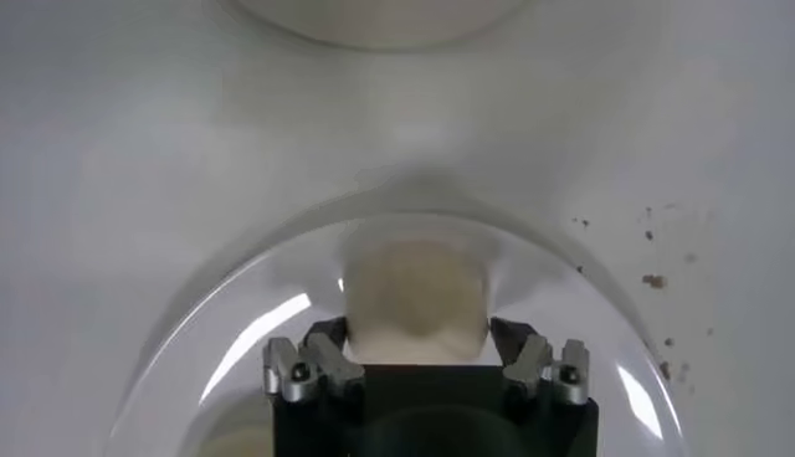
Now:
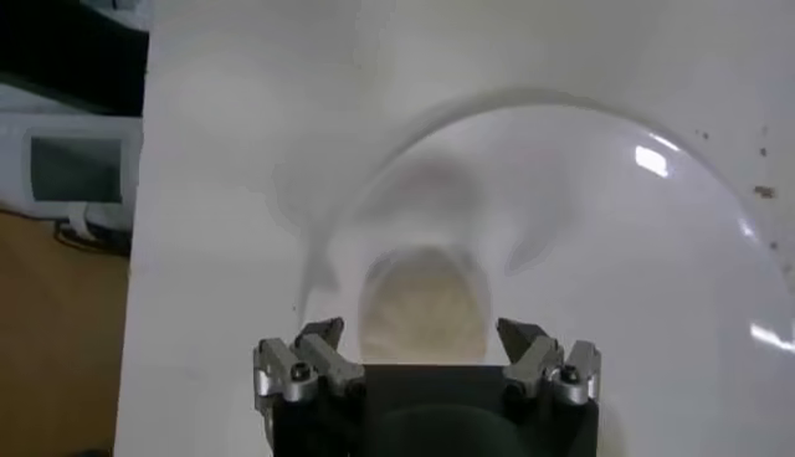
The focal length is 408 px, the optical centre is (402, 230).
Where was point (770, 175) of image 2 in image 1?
[658, 262]
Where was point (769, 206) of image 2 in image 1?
[659, 298]
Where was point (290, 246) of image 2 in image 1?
[101, 397]
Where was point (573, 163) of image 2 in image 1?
hidden
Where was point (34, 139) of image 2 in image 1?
out of view
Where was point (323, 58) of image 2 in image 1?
[140, 168]
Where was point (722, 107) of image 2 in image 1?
[599, 190]
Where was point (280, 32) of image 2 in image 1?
[88, 141]
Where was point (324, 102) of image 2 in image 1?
[142, 219]
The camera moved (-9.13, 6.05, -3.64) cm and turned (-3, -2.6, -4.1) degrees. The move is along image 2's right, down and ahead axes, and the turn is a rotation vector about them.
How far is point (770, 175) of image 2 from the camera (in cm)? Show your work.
Same point in image 1: (658, 262)
Lens distortion: small
With the camera's turn undone = (658, 262) rotated by (3, 2.6, 4.1) degrees = (681, 261)
Shift in x = 681 − 770 = -89 px
Pixels from centre = 681 − 402 = 279 px
Depth = (focal length × move right − pixels from centre × move ahead) / shift = (408 × (-9.13) − 279 × (-3.64)) / (-89) = (-3725.04 − (-1015.56)) / (-89) = -2709.48 / (-89) = 30.4 cm
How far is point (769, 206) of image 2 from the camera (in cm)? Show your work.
Same point in image 1: (659, 298)
Lens distortion: small
With the camera's turn undone = (659, 298) rotated by (3, 2.6, 4.1) degrees = (678, 297)
Shift in x = 678 − 769 = -91 px
Pixels from centre = 678 − 402 = 276 px
Depth = (focal length × move right − pixels from centre × move ahead) / shift = (408 × (-9.13) − 276 × (-3.64)) / (-91) = (-3725.04 − (-1004.64)) / (-91) = -2720.4 / (-91) = 29.9 cm
